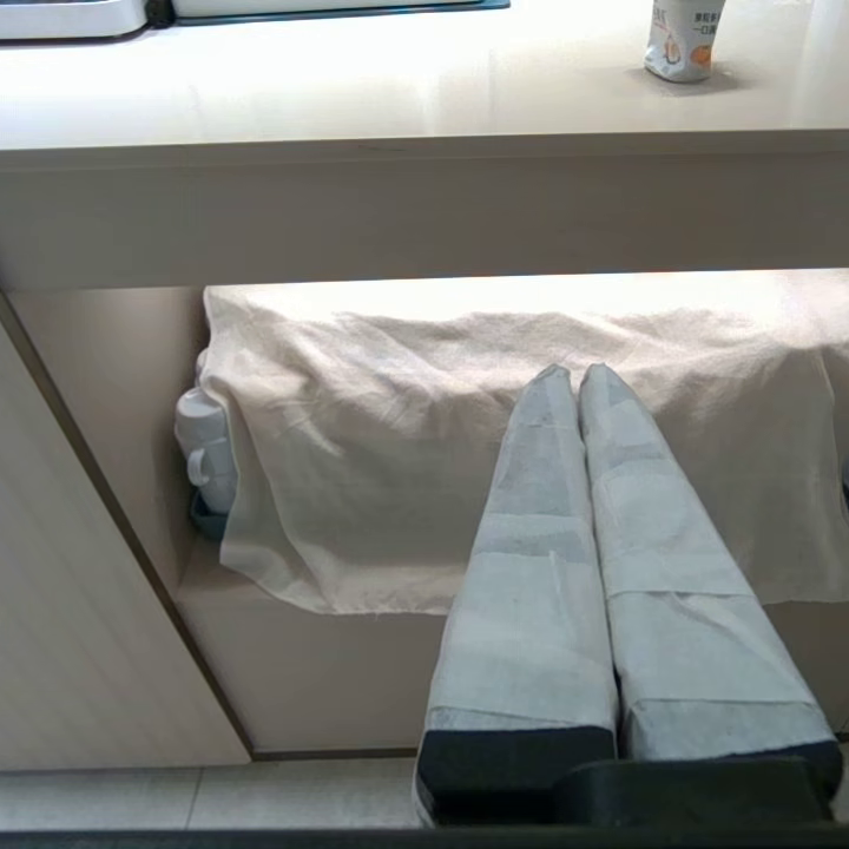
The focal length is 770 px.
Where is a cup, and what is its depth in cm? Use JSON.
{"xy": [685, 41], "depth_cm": 52.7}
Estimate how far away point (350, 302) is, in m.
0.84
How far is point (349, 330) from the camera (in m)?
0.83
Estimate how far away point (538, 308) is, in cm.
83.6
